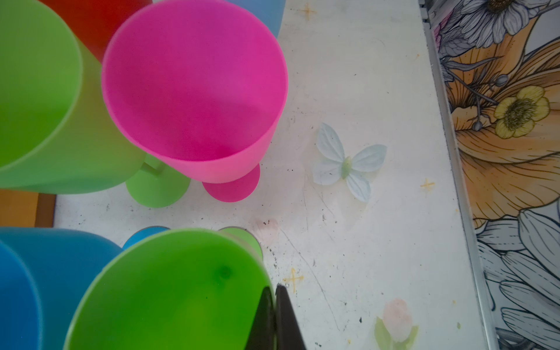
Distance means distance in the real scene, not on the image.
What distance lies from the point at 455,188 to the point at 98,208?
476 mm

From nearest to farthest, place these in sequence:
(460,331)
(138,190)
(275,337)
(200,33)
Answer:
(275,337), (200,33), (138,190), (460,331)

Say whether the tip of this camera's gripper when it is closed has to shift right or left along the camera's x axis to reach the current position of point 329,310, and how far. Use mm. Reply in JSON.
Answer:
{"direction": "right", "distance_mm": 68}

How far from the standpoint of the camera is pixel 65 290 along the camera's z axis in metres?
0.083

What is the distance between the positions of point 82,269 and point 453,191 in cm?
40.7

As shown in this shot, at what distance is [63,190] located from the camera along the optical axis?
0.109 m

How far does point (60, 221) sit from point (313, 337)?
1.041 ft

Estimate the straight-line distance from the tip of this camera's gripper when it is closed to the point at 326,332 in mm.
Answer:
192

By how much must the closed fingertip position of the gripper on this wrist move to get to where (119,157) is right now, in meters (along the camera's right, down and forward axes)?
(-0.093, -0.066, 0.024)

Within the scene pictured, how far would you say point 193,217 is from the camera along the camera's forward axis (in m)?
0.238

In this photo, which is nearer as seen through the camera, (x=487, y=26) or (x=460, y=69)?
(x=487, y=26)

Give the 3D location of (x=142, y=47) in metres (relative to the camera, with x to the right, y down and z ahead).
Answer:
(-0.067, -0.066, 0.100)

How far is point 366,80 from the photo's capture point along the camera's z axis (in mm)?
301

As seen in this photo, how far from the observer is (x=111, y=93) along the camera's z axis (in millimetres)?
86

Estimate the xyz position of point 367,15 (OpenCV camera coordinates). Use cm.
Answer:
(15.3, -26.1, 32.1)

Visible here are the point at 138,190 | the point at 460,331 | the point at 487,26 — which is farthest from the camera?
the point at 487,26

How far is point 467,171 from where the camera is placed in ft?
1.128

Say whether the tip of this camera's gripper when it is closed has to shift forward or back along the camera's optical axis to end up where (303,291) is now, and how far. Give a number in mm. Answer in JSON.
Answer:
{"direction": "forward", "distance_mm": 145}

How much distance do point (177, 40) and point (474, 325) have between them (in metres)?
0.431

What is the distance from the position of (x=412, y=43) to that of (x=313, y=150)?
0.826 feet

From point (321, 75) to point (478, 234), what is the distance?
359 millimetres

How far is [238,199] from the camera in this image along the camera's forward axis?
0.247 meters

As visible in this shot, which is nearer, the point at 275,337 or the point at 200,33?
the point at 275,337

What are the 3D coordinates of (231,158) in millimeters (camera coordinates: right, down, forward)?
(-19, -11, 87)

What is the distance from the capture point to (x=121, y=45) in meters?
0.091

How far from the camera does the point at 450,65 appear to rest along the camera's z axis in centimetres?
36.5
